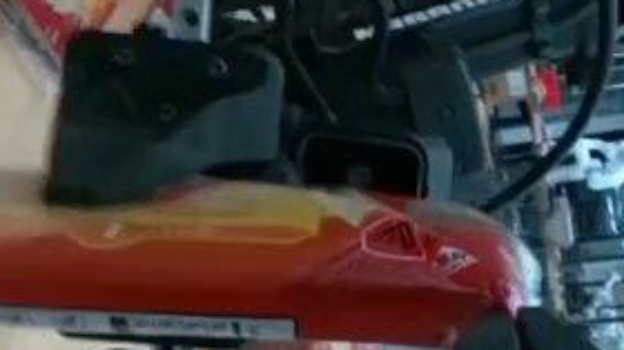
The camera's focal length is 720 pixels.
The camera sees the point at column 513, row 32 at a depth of 36.5 cm.
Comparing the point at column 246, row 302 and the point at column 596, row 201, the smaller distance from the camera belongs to the point at column 246, row 302.
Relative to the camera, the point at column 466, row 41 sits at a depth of 36.5 cm.
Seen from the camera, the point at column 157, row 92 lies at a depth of 19.8 cm.
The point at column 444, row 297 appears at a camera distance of 11.9 cm.
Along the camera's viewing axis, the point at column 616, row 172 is 362.9 cm out.
